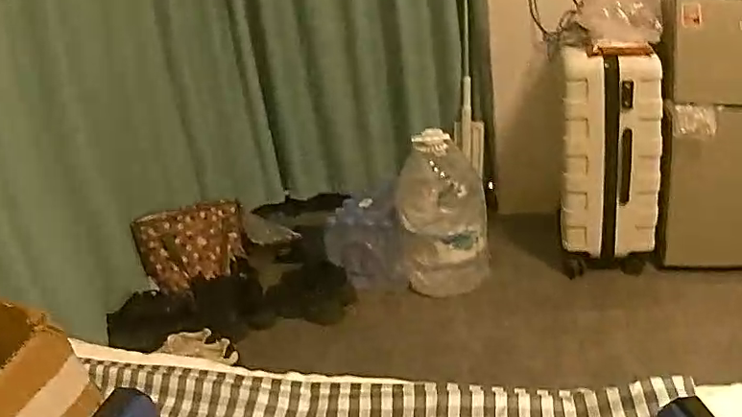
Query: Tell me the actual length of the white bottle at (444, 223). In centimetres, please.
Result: 46.2 centimetres
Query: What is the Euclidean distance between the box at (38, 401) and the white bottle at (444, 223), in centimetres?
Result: 125.8 centimetres
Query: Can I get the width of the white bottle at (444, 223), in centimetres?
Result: 22.8 centimetres
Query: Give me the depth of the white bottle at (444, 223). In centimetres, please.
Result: 154.3 centimetres
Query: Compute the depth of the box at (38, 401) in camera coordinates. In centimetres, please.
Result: 34.2 centimetres
